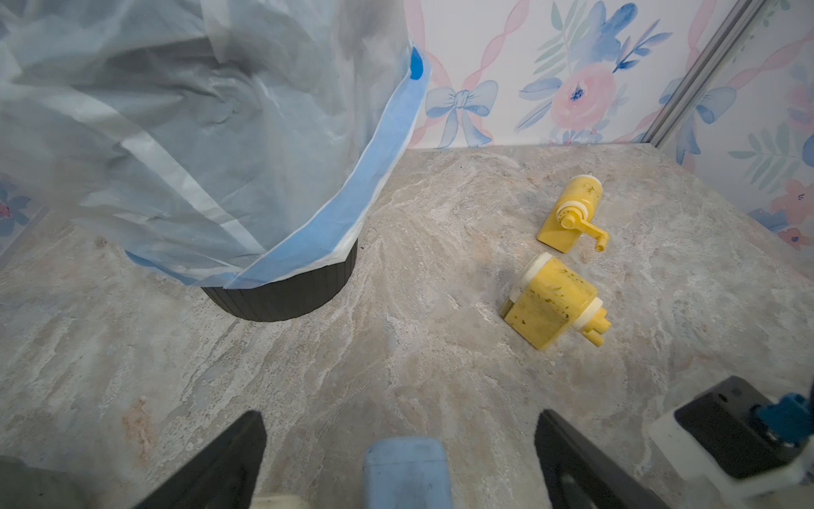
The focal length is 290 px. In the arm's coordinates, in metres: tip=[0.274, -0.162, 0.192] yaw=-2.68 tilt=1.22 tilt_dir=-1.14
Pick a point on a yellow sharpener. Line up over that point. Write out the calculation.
Yellow sharpener: pixel (552, 301)
Going straight down, the gripper lands at: (386, 474)
Gap right in the image ≈ 0.154 m
Gap up in the image ≈ 0.129 m
Image right, in the arm's axes = (cos(yaw), sin(yaw)) = (cos(-2.68), sin(-2.68)) = (-0.895, -0.445)
Image up, in the arm's axes = (-sin(yaw), cos(yaw)) = (0.445, -0.895)
Move = gap right * image right + gap up * image up = 0.154 * (-0.895, -0.445) + 0.129 * (0.445, -0.895) = (-0.080, -0.184) m
New position = tip + move = (0.274, -0.162) + (-0.080, -0.184) = (0.194, -0.346) m
Distance to move = sqrt((-0.080)^2 + (-0.184)^2) = 0.201 m
Lined up before moving (within 0.02 m)? 0.201 >= 0.02, so no
